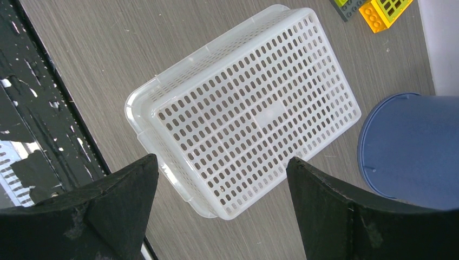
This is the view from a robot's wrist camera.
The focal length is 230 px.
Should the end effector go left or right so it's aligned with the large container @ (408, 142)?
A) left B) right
B) right
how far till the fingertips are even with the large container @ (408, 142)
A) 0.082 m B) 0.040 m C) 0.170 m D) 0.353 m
C) 0.170 m
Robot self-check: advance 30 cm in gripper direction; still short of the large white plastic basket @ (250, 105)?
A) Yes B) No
B) No
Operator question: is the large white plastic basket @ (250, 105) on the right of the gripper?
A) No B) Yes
B) Yes
